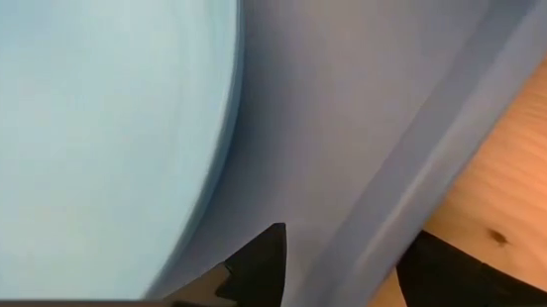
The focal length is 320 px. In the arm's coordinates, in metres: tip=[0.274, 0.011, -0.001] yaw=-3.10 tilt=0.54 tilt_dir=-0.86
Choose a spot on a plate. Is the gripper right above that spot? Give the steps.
Plate: at (96, 129)
Where the gripper would land: (342, 231)
Gap right in the picture ≈ -0.124 m
Gap up in the picture ≈ 0.046 m
Picture right, in the arm's axes = (cos(yaw), sin(yaw)) = (cos(-3.10), sin(-3.10)) = (-0.999, -0.042)
Picture up, in the arm's axes = (-sin(yaw), cos(yaw)) = (0.042, -0.999)
Move = gap right · picture right + gap up · picture up = -0.124 · (-0.999, -0.042) + 0.046 · (0.042, -0.999) = (0.126, -0.041) m
New position = tip + move = (0.274, 0.011) + (0.126, -0.041) = (0.400, -0.030) m
Length of the move = √(0.126² + (-0.041)²) = 0.133 m
Lined up (within 0.02 m)? 0.133 ≥ 0.02, so no
